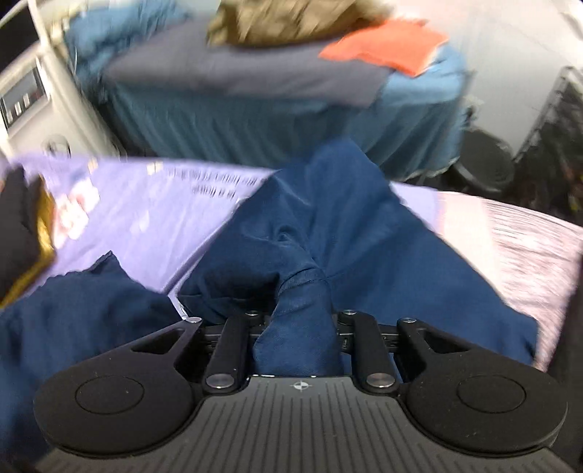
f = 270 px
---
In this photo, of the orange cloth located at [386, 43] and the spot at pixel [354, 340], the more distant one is the orange cloth located at [386, 43].
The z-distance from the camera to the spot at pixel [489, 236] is 0.318 meters.
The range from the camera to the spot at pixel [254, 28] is 0.672 meters.
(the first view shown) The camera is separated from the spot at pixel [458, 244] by 0.319 meters.
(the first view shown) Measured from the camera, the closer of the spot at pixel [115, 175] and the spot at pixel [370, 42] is the spot at pixel [115, 175].
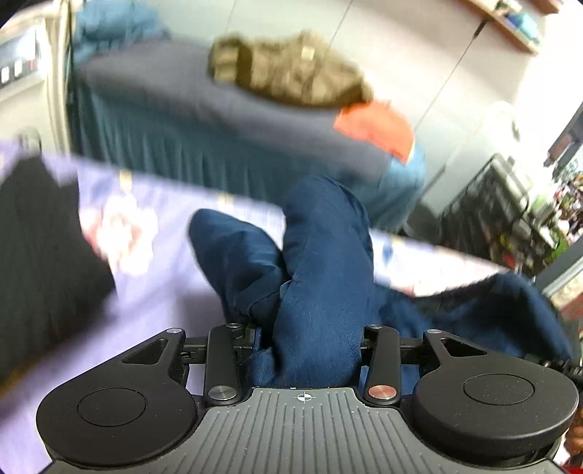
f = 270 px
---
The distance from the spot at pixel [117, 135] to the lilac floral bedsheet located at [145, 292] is 0.925 meters.
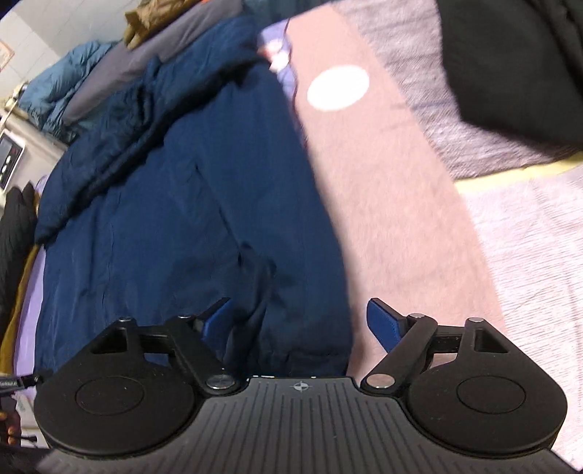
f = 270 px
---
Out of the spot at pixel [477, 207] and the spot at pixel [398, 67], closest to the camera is the spot at pixel [477, 207].
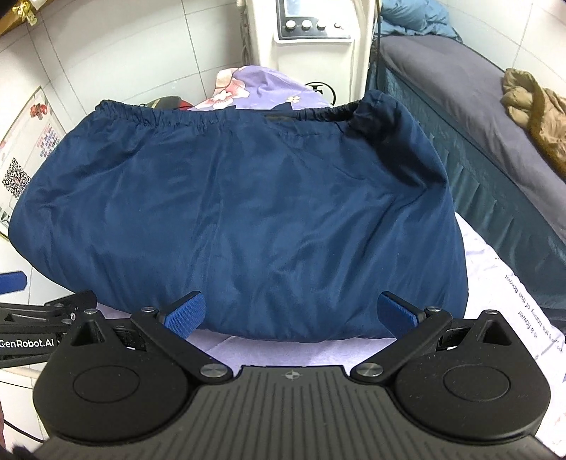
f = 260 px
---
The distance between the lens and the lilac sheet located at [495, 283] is 0.395 meters.
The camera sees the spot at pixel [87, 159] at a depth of 0.239 meters.
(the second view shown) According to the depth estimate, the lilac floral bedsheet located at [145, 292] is 0.350 meters from the camera.
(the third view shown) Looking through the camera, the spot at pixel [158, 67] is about 0.435 meters away.
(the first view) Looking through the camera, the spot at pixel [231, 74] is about 0.669 meters away.
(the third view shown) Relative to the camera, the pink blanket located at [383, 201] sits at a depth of 0.199 meters.
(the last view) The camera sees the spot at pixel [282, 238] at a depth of 0.233 meters.
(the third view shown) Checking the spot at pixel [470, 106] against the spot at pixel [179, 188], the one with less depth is the spot at pixel [470, 106].
